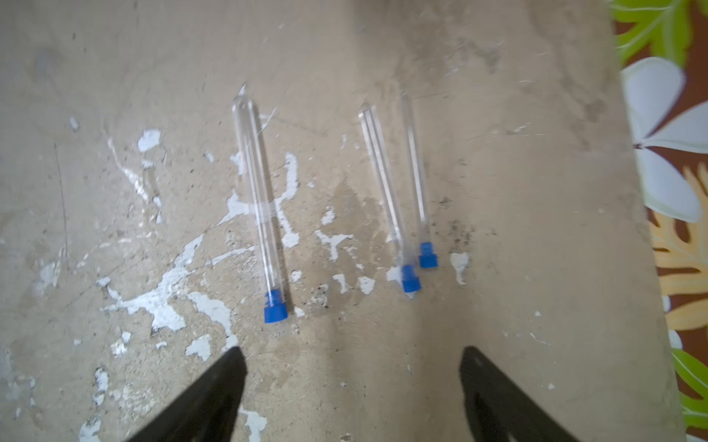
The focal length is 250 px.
Tell me which way, left or right, the TCP should go for the blue stopper at (409, 280). Tell me briefly.
=> Right for the blue stopper at (409, 280).
in gripper-cam coordinates, is the test tube at (244, 111) an up move or a down move? Tell me briefly.
=> Up.
distance left right from fingers to the test tube at (244, 111)? Tell me briefly.
=> 3in to the left, roughly.
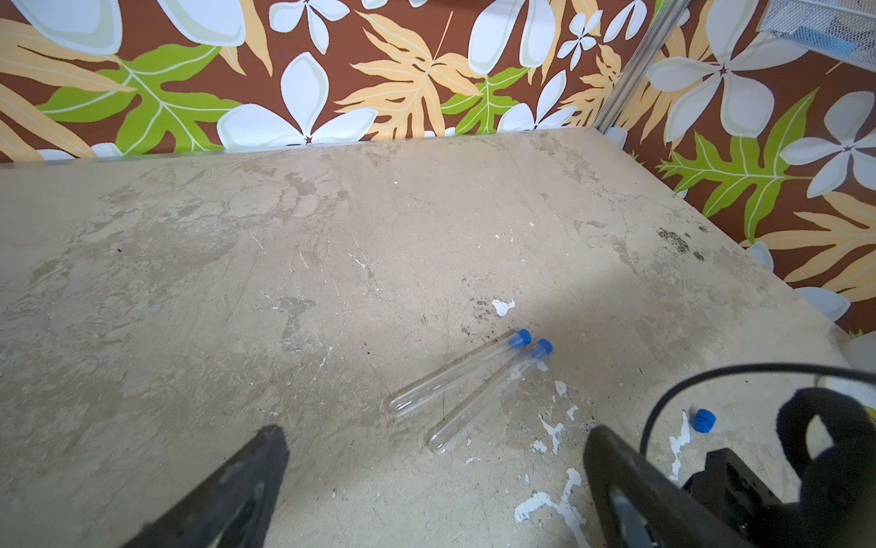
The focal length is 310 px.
Tell me which way, left or right, the TCP should go for the blue stopper at (704, 421). Tell me briefly.
=> Right for the blue stopper at (704, 421).
distance left right from fingers to the test tube at (503, 349)? Tell me briefly.
=> 3in to the right, roughly.
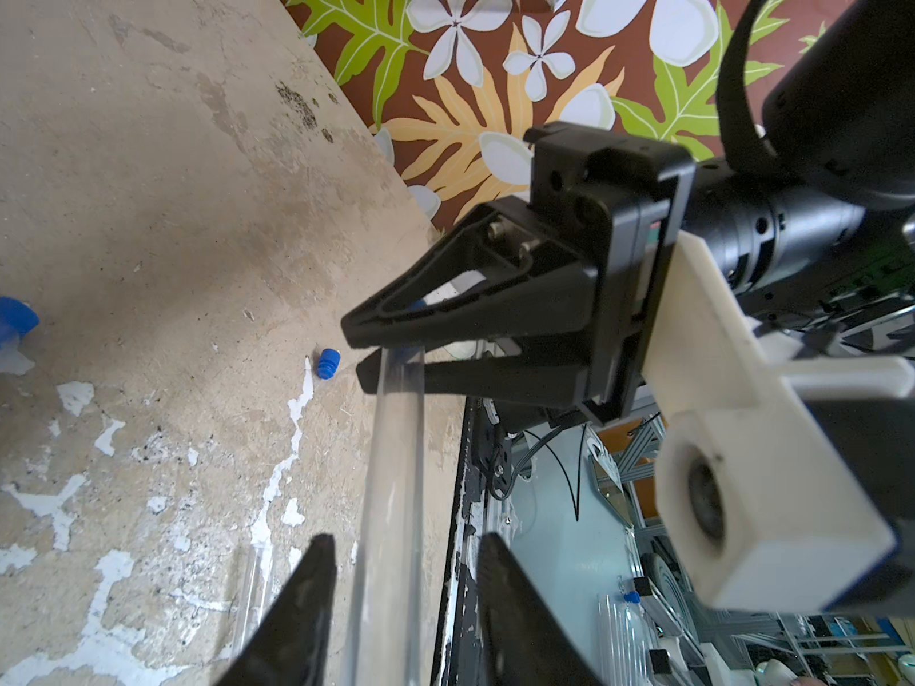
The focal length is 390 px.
Tell me which way, left or right, the TCP should go for the blue stopper at (7, 320). Tell me briefly.
=> Left for the blue stopper at (7, 320).
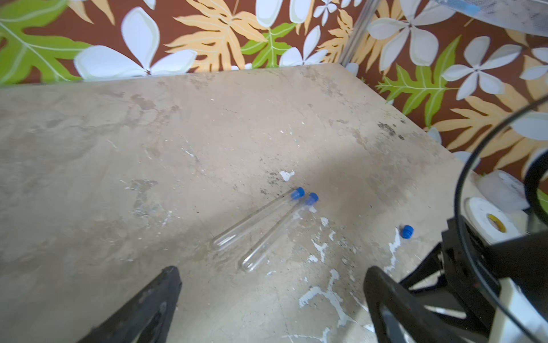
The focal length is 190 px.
Tell me which way, left or right, the TCP should go for the test tube at (244, 225). Tell me briefly.
=> Left for the test tube at (244, 225).
